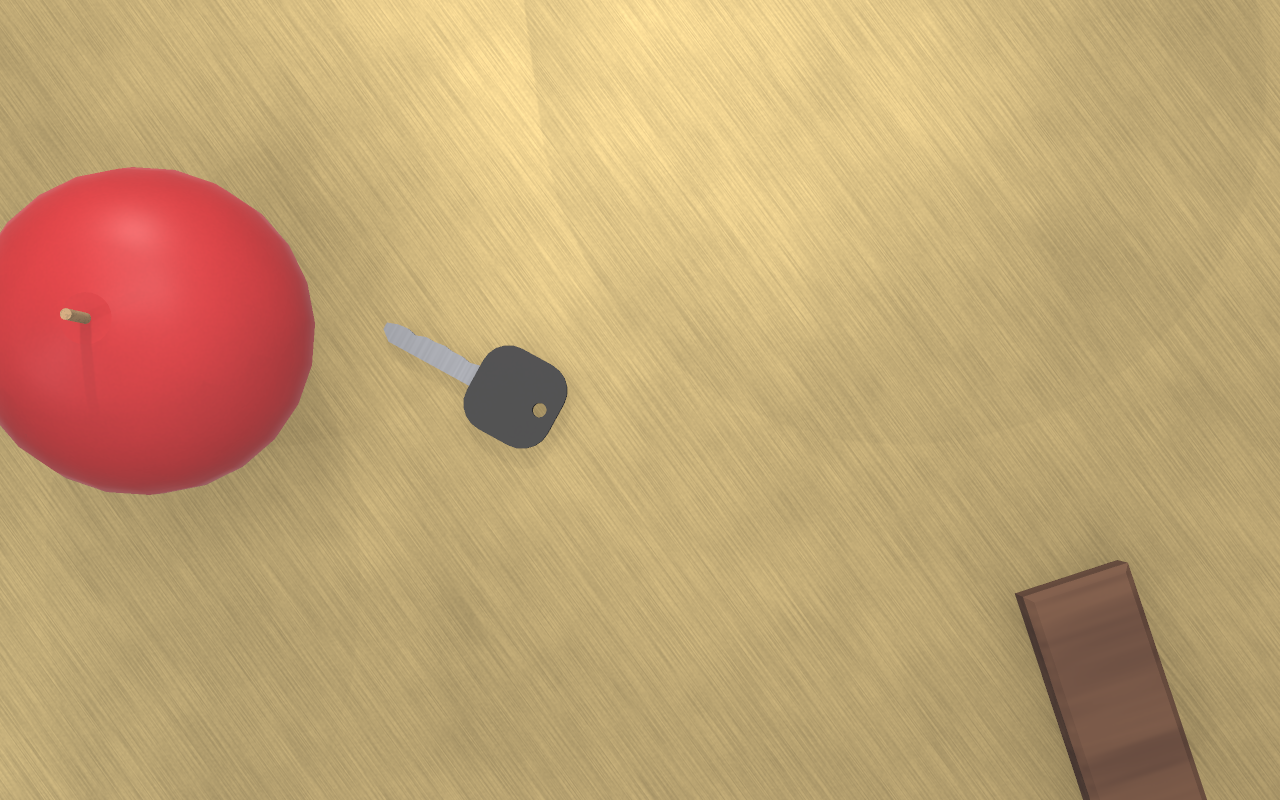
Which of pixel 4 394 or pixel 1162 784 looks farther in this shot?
pixel 1162 784

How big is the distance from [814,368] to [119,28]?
0.716 feet

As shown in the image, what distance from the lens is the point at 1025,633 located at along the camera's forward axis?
36.9 cm

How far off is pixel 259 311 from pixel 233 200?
0.109 ft

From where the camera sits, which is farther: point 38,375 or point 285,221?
point 285,221

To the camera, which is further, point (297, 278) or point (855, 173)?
point (855, 173)

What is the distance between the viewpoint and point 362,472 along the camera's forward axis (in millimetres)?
370

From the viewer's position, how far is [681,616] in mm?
369

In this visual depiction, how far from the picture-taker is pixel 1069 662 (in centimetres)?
35.6

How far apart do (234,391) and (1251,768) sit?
0.290 meters

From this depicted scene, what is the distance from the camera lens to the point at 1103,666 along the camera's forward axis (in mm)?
356

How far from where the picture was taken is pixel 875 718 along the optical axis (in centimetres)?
36.8

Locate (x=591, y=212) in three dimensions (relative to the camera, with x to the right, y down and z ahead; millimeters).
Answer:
(-14, -53, 372)

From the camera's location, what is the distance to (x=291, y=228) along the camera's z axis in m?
0.372

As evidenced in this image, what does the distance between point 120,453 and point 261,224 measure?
6.5 cm

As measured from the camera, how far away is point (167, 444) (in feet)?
1.010

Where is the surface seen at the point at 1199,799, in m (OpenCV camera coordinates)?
(0.150, 0.107, 0.355)
